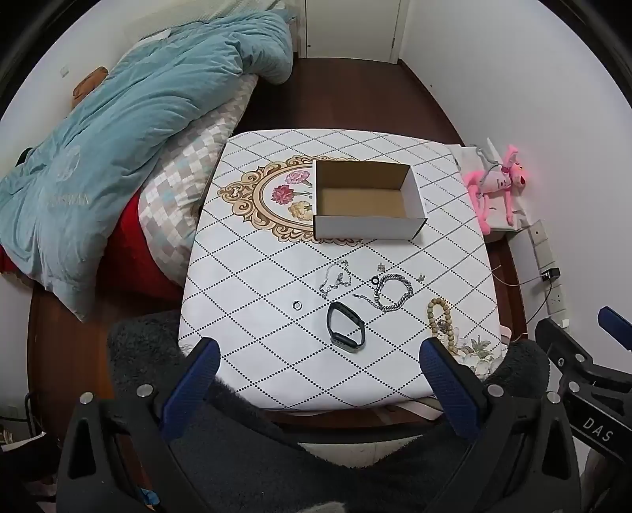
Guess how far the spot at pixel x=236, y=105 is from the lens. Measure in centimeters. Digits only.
58.8

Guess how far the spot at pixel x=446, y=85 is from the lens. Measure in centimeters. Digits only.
103.3

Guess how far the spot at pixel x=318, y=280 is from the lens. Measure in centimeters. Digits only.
38.0

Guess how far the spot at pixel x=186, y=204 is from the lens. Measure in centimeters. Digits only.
43.4

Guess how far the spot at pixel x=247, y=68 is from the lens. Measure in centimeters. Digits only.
61.8

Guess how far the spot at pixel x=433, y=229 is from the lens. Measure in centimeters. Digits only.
41.9

